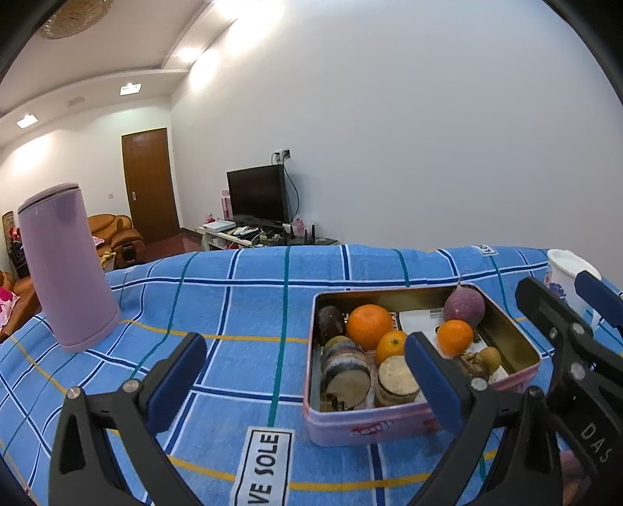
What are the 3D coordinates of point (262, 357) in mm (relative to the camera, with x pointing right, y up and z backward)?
(-44, -94, -231)

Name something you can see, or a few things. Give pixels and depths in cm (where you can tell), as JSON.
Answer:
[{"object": "cloth", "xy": [241, 311], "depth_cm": 29.0}, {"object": "tall lilac flask", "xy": [66, 265]}, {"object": "purple radish", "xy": [464, 306], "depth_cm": 20.8}, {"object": "pink tin", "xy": [389, 428], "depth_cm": 12.4}]

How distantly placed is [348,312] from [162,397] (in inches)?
9.03

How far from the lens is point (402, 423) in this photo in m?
0.121

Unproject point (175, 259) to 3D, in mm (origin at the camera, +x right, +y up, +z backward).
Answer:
(-213, 11, -350)

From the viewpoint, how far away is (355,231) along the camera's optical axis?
150.4 centimetres

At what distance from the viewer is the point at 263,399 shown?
0.595 ft

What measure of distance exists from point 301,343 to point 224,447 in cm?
13.9

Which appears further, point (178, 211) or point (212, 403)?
point (178, 211)

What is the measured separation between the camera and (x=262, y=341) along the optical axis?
25.4cm

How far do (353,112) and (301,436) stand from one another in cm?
152.5

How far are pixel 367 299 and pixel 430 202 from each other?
109.7 cm

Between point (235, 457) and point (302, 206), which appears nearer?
point (235, 457)

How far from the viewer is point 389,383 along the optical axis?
0.149m

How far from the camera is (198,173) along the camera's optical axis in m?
2.879

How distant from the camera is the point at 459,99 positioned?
2.502ft

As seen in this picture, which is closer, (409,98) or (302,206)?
(409,98)

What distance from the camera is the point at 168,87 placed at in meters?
2.718
